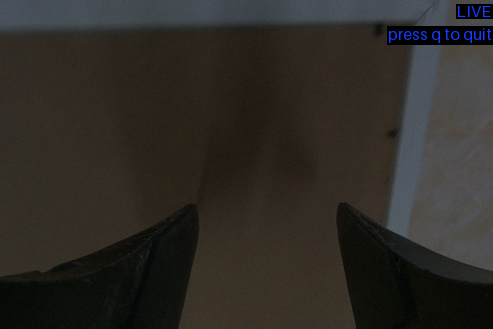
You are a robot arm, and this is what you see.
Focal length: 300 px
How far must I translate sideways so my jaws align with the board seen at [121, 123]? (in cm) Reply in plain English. Should be 7.2 cm to the left.
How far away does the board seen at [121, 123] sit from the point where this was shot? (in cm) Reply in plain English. Maybe 14.7 cm.
